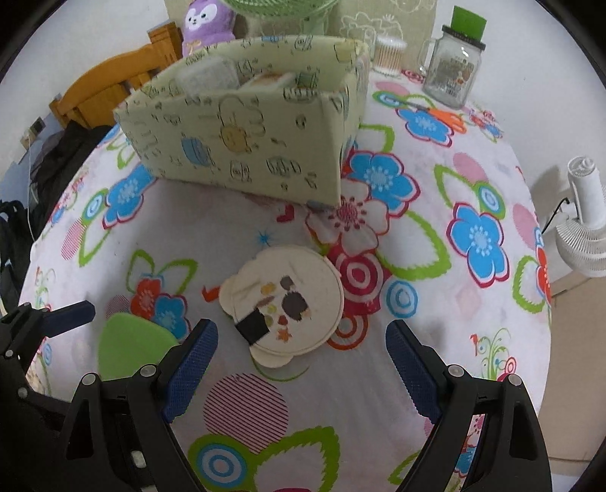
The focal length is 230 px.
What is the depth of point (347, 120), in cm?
12.1
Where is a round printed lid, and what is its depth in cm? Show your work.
Position in the image: (295, 287)
Endpoints: (263, 250), (313, 349)
Size in pixels = √((313 - 263)² + (349 - 250)²) = 111 px
Physical size ≈ 7.4 cm
Depth = focal length · physical size / size in pixels = 230 · 7.4 / 111 = 15.3 cm
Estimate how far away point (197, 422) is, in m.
0.122
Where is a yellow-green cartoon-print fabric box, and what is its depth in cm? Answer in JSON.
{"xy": [283, 144], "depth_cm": 12.3}
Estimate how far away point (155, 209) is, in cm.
19.2
